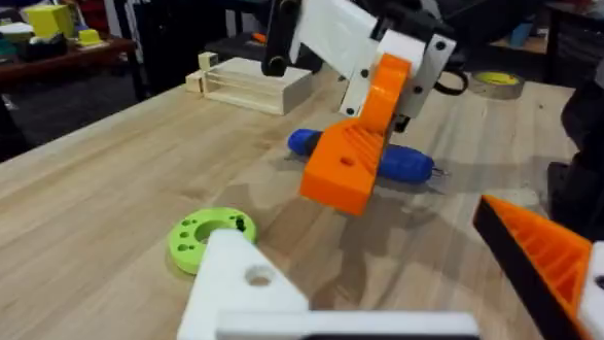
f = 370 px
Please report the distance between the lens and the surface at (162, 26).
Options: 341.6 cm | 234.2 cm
234.2 cm
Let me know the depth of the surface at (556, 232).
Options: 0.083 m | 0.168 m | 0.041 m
0.168 m
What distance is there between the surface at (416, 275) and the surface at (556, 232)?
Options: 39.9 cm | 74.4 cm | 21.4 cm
21.4 cm
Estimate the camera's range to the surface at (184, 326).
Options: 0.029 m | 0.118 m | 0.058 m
0.118 m
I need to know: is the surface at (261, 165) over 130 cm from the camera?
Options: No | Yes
No
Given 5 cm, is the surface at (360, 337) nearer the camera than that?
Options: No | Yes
No
